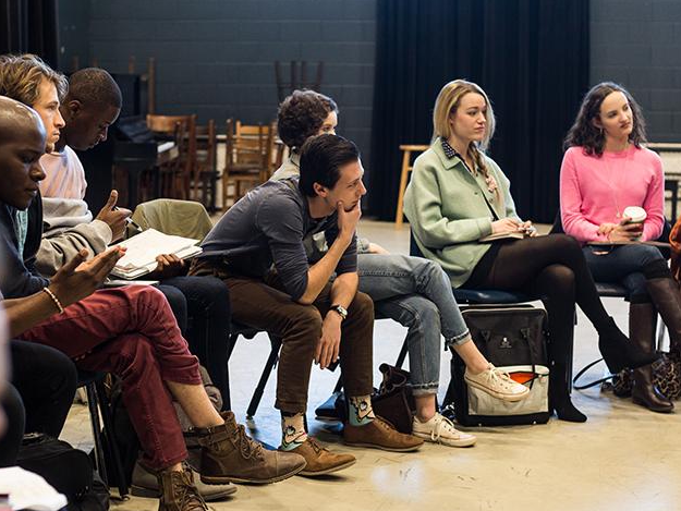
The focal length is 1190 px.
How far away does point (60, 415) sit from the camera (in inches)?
106

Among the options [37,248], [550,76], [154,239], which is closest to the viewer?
[37,248]

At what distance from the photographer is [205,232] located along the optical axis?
13.3 ft

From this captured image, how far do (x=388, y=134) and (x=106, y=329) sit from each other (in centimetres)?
798

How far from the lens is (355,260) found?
11.9 ft

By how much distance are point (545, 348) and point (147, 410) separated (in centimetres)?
164

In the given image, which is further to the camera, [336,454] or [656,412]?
[656,412]

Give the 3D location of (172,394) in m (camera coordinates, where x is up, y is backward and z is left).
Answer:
(-0.34, -2.93, 0.41)

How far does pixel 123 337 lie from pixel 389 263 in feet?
3.93

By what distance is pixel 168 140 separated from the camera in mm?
9777

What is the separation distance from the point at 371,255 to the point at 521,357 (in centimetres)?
61

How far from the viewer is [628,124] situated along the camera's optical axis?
447 centimetres

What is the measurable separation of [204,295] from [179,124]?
681cm

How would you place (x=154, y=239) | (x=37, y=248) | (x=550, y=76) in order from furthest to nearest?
(x=550, y=76), (x=154, y=239), (x=37, y=248)

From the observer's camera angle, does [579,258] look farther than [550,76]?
No

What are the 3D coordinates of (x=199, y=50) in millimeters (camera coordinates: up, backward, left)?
(1871, -10898, 1284)

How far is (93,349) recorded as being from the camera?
282 cm

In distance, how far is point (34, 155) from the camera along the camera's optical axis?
260cm

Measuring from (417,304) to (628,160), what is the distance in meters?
1.23

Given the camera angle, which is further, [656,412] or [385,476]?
[656,412]

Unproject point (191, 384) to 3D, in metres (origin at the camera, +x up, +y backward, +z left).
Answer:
(-0.31, -2.89, 0.36)

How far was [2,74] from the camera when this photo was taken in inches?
128

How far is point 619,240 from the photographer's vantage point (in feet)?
14.1
